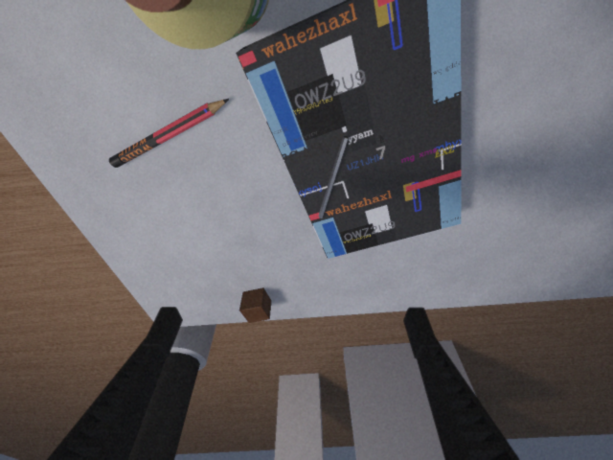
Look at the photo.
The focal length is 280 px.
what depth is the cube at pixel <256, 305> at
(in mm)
359 millimetres

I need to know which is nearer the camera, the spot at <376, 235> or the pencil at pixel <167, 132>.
The pencil at pixel <167, 132>

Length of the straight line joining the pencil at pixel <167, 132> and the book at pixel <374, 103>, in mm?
171 millimetres

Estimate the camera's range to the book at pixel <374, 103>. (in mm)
202 millimetres

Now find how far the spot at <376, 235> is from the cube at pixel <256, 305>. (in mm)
183 millimetres

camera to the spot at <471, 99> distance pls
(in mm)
229 millimetres

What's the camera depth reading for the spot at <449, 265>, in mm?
358 millimetres

